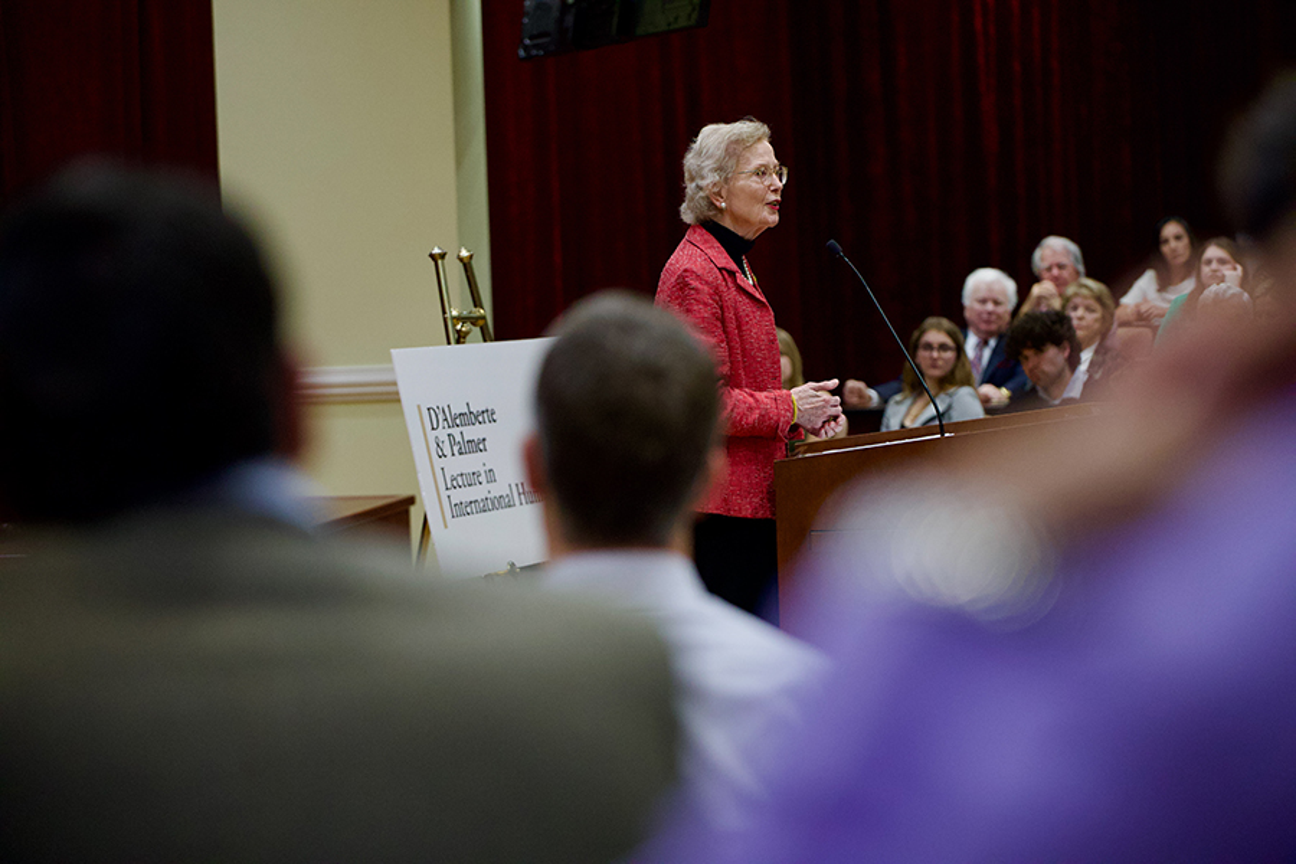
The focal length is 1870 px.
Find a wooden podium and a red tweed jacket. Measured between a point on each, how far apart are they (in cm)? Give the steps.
Wooden podium: pixel (879, 458), depth ≈ 367.1 cm
Red tweed jacket: pixel (738, 366), depth ≈ 396.0 cm
Difference across the image ≈ 32.5 cm
Depth difference = 396.0 - 367.1 = 28.9 cm
Straight-line distance = √(difference across the image² + depth difference²) = √(32.5² + 28.9²) = 43.5 cm
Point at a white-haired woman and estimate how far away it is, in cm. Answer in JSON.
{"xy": [739, 354], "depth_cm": 396.0}
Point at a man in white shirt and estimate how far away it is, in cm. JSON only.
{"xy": [642, 530], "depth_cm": 225.3}
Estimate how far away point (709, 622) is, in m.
2.21
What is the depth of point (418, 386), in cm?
392.6
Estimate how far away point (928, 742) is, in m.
1.81
